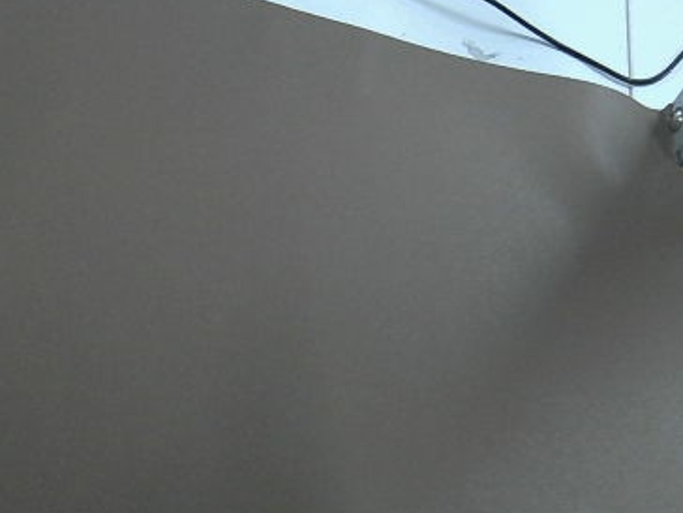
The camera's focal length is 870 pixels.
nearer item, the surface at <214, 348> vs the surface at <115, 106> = The surface at <214, 348>
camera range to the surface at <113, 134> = 12 inches
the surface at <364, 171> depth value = 12 inches
